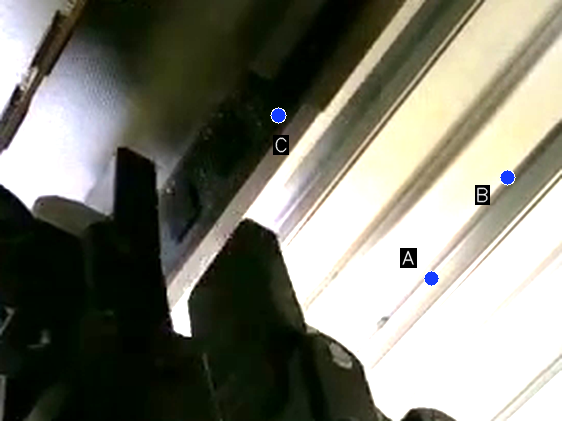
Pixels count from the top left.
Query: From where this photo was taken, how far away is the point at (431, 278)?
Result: around 189 mm
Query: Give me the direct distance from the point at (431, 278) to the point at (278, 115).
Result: around 70 mm
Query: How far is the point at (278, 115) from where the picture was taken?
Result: around 136 mm
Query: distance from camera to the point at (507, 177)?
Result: around 180 mm
